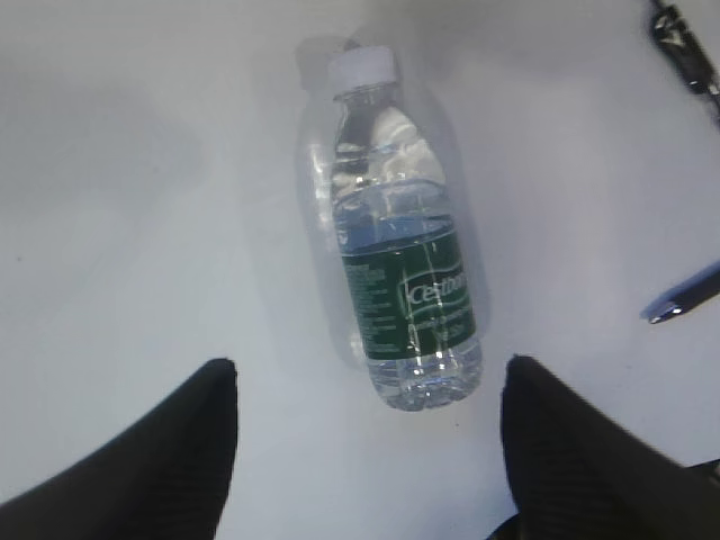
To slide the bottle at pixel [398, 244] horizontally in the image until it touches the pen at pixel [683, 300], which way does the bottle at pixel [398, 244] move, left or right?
right
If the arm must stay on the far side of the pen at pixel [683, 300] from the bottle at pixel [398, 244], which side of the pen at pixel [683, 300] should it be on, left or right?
right
